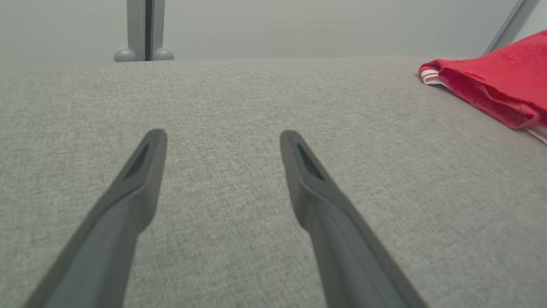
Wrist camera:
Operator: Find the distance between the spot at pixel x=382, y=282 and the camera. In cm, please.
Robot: 7 centimeters
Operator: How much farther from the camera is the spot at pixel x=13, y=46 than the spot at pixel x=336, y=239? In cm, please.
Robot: 33 centimeters
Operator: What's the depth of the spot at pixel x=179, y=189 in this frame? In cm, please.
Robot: 14 centimeters
